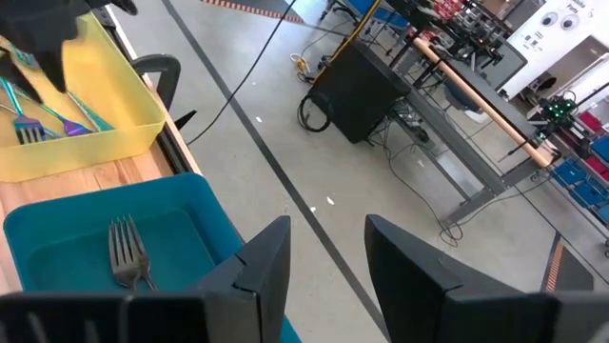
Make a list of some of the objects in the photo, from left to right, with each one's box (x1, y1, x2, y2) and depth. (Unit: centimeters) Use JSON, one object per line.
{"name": "yellow plastic bin", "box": [0, 14, 165, 182], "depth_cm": 47.9}
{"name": "teal utensil", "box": [0, 77, 49, 145], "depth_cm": 35.4}
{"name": "blue storage bin", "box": [4, 173, 243, 292], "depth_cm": 31.4}
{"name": "teal utensil", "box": [68, 91, 114, 131], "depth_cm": 42.1}
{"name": "silver fork", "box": [108, 220, 142, 291], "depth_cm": 32.8}
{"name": "silver fork", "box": [124, 215, 158, 291], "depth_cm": 34.2}
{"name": "black computer tower", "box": [309, 41, 410, 143], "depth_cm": 223.0}
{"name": "blue storage bin", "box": [553, 160, 587, 187], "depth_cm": 386.5}
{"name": "blue storage bin", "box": [569, 179, 608, 208], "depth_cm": 381.8}
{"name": "red storage bin", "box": [585, 156, 609, 175], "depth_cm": 357.1}
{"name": "blue storage bin", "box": [591, 137, 609, 163], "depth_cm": 340.5}

